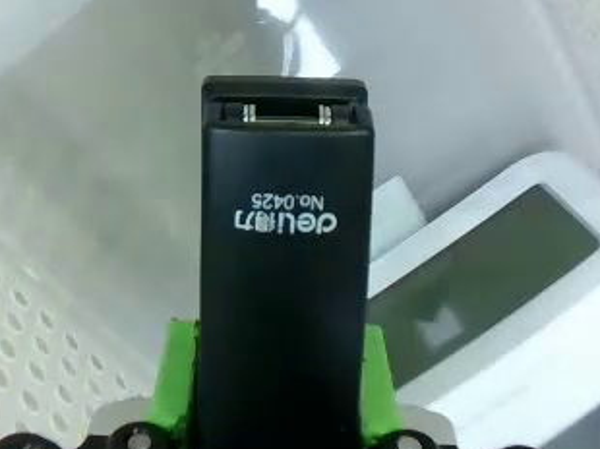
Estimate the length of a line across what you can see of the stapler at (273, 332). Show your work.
Physical span: about 2.6 cm
Edge pixels: (199, 331), (362, 335)
Apparent span = sqrt((362 - 199)^2 + (335 - 331)^2) = 163 px
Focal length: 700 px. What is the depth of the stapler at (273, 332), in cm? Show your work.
Distance from the camera = focal length * physical span / apparent span = 700 * 2.6 / 163 = 11.2 cm
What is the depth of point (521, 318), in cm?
17.8
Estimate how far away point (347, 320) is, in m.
0.108
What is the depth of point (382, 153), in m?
0.225
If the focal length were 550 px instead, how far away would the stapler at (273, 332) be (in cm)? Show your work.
Distance from the camera = focal length * physical span / apparent span = 550 * 2.6 / 163 = 8.8 cm
